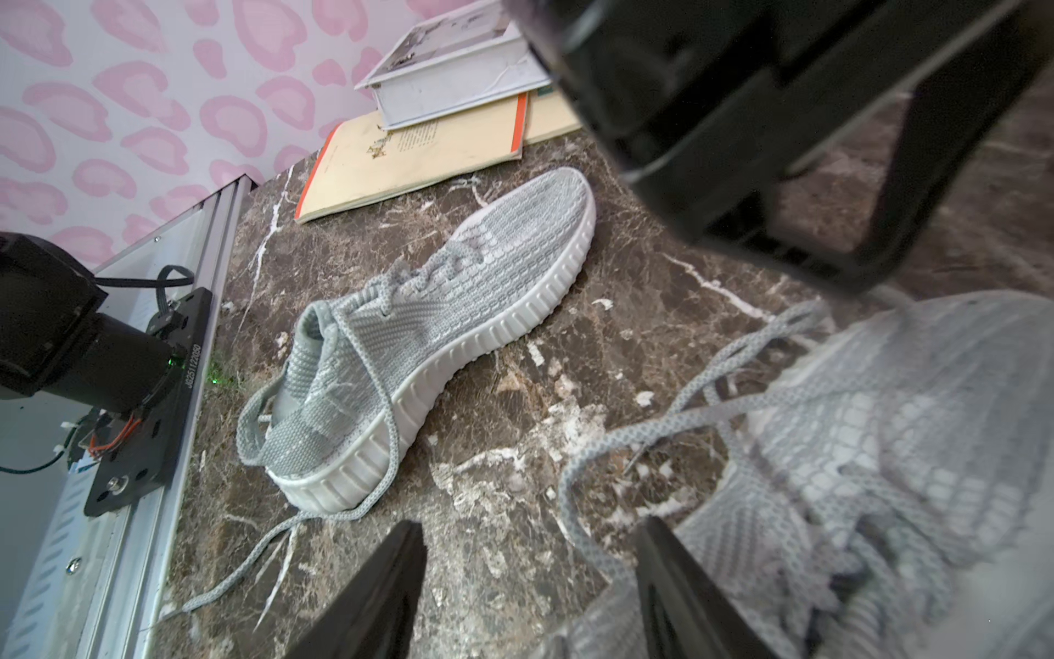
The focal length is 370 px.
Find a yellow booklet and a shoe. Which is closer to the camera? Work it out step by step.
Yellow booklet: pixel (375, 163), depth ≈ 38.9 cm
Shoe: pixel (382, 344), depth ≈ 18.9 cm
Depths: 18.9 < 38.9
Closer: shoe
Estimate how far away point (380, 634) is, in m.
0.070
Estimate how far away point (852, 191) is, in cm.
20.9
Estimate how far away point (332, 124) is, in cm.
51.7
